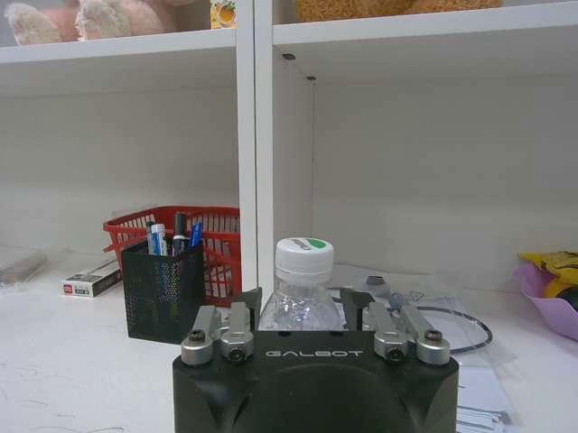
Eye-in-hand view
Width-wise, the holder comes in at 3.8 inches.
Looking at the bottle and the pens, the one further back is the pens.
